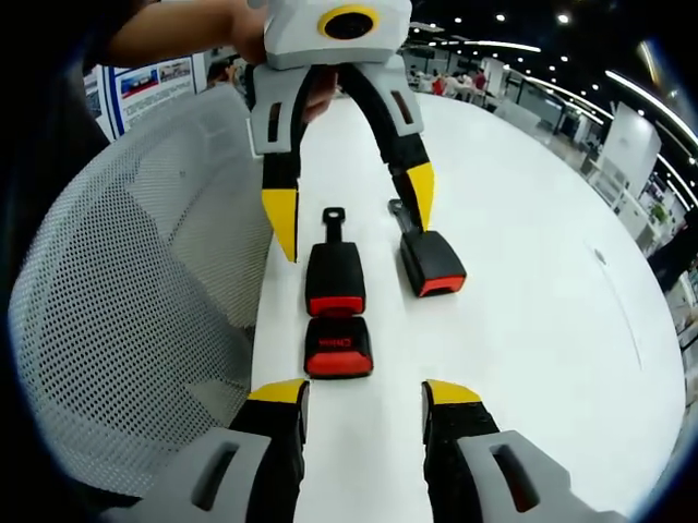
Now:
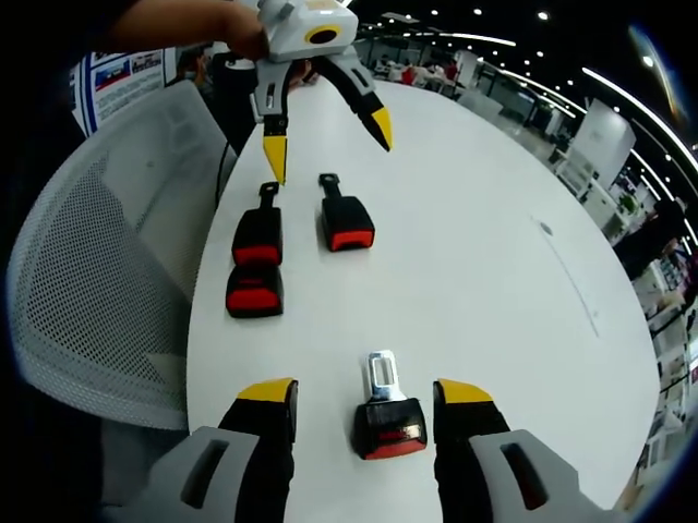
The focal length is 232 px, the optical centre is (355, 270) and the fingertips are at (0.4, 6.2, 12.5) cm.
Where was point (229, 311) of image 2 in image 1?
[307, 372]
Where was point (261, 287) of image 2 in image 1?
[349, 349]
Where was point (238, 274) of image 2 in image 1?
[317, 330]
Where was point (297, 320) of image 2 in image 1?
[388, 381]
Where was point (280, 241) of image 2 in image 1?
[363, 288]
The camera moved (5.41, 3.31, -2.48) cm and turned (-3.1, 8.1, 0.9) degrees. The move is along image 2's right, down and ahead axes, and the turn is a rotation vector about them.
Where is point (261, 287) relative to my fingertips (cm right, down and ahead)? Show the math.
In image 1: (349, 349)
Lens distortion: too large to triangulate
Estimated depth ≈ 18.0 cm
Right of the camera ≈ -7.8 cm
Down from the camera ≈ 1.4 cm
Offset = (right, down, depth) − fingertips = (-7.8, 1.4, 18.0) − (0.4, 6.2, 12.5) = (-8.2, -4.8, 5.5) cm
Would closing now pinch that exact spot? no
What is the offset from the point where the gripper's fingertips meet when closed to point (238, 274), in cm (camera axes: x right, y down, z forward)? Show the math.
In image 1: (317, 330)
Lens distortion: too large to triangulate
Estimated depth ≈ 18.6 cm
Right of the camera ≈ -10.3 cm
Down from the camera ≈ 0.3 cm
Offset = (right, down, depth) − fingertips = (-10.3, 0.3, 18.6) − (0.4, 6.2, 12.5) = (-10.7, -5.9, 6.1) cm
Would closing now pinch that exact spot? no
